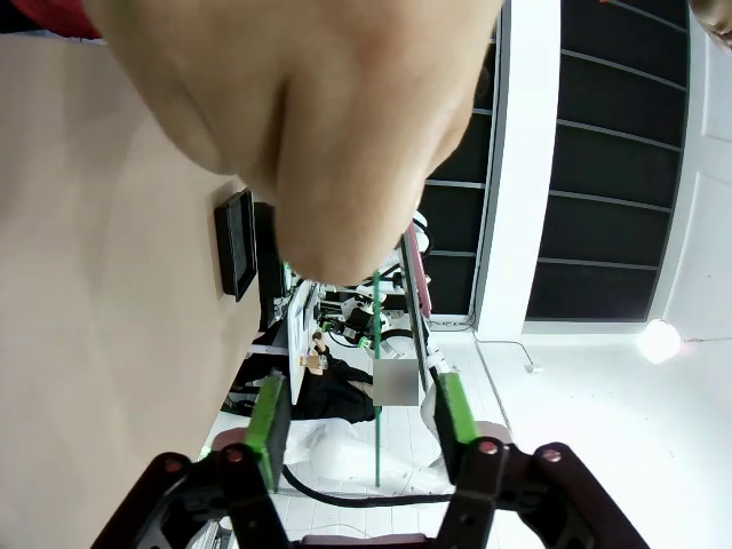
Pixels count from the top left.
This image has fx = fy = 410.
Identify the one closer to the camera: the round white lamp located at (x=660, y=339) or the spot at (x=617, y=297).
The round white lamp located at (x=660, y=339)

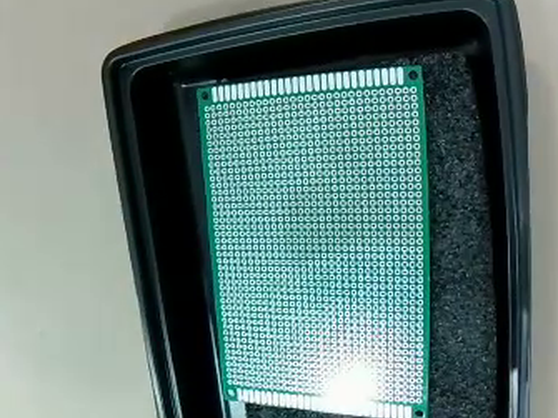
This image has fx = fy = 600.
Identify the one closer to the camera: the black tray located at (x=144, y=277) or the spot at (x=25, y=282).
The black tray located at (x=144, y=277)

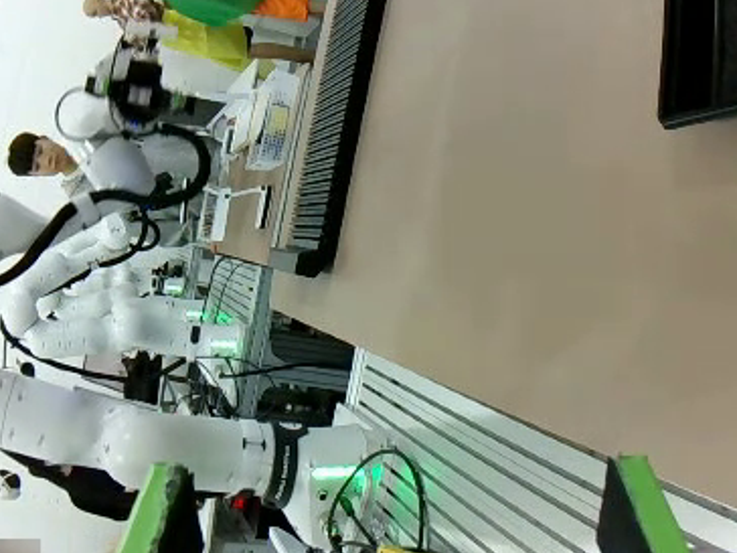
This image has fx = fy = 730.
Identify the one closer to the camera: the spot at (x=393, y=96) or the spot at (x=387, y=426).
The spot at (x=393, y=96)

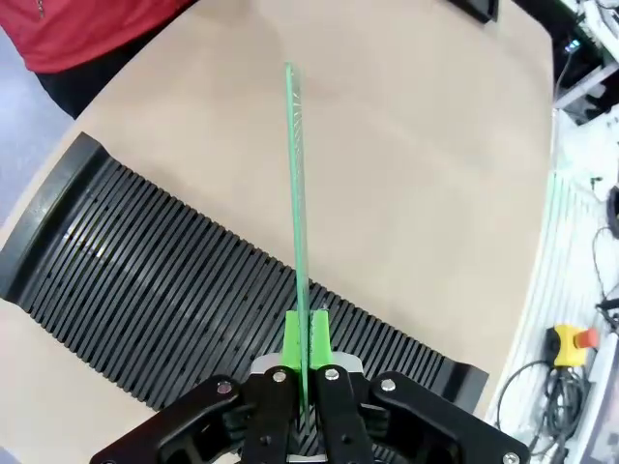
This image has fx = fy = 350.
Identify the one closer to the camera: the rack located at (x=146, y=275) or the spot at (x=310, y=217).
The rack located at (x=146, y=275)

